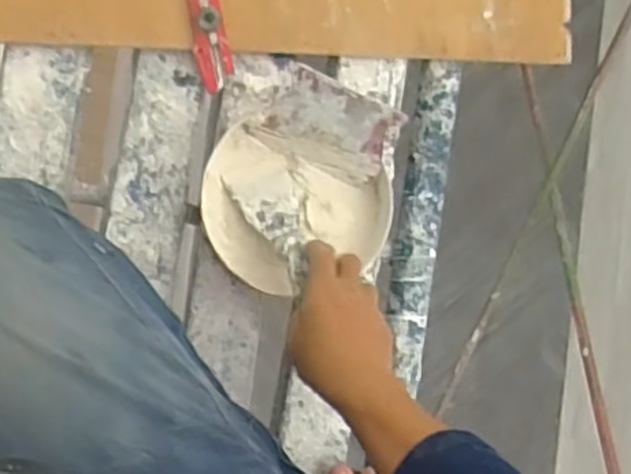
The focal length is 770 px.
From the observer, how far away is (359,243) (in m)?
0.751

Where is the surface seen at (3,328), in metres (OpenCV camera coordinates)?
(-0.201, 0.059, 0.483)

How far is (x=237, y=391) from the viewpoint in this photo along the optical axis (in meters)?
0.726

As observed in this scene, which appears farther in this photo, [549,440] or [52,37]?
[549,440]

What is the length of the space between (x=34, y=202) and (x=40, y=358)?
0.151m

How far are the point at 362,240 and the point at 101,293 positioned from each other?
0.300 metres

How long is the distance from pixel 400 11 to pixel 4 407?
1.717 feet

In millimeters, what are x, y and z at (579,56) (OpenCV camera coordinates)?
(839, -573, 2581)

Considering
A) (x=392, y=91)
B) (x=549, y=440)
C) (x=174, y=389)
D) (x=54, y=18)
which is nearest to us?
(x=174, y=389)

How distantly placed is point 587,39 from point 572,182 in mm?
485

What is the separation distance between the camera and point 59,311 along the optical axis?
496 mm

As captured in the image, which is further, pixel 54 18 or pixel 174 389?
pixel 54 18

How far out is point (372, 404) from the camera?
513mm

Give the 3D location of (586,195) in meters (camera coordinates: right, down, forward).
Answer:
(0.879, -0.133, 2.617)

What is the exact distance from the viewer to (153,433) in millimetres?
452

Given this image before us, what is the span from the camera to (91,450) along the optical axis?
441 mm

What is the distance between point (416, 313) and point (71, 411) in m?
0.400

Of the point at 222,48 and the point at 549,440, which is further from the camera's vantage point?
the point at 549,440

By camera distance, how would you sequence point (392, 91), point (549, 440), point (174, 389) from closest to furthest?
point (174, 389) < point (392, 91) < point (549, 440)

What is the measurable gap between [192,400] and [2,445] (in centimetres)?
12.1

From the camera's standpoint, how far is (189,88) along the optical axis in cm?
73.1

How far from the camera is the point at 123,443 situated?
1.459 ft

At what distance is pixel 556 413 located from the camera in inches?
101.00
